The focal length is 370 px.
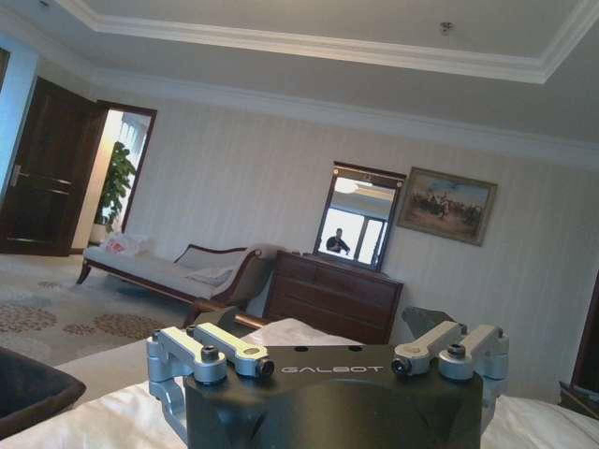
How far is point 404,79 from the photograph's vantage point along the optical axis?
304.0 cm

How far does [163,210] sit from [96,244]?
160.3cm

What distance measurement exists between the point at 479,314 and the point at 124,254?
3.57 meters

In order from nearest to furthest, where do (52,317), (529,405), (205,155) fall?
(529,405), (52,317), (205,155)

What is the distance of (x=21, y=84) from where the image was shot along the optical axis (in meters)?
4.04

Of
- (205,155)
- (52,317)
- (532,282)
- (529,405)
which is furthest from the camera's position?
(205,155)

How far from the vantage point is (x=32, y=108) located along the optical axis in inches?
157.99

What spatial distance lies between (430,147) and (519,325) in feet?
6.21

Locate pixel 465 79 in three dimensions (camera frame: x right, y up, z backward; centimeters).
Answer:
(125.5, 114.6, -278.7)

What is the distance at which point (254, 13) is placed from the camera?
2.89 meters

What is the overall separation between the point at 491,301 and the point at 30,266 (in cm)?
470.1

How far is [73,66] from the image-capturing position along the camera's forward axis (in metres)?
4.45

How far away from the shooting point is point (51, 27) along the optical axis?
3.85 metres

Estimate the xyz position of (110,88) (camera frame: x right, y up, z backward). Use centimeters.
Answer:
(-247.1, 183.9, -476.6)

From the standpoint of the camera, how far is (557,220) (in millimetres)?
3363

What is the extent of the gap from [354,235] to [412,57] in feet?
5.66

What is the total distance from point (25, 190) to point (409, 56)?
4.25 metres

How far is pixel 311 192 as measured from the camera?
3.99 meters

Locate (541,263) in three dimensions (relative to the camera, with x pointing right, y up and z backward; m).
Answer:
(2.216, -0.312, -3.369)

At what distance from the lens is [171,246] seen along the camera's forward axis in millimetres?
4359

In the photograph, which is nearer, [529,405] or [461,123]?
[529,405]

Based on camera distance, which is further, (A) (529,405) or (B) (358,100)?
(B) (358,100)

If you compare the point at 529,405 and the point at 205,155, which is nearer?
the point at 529,405
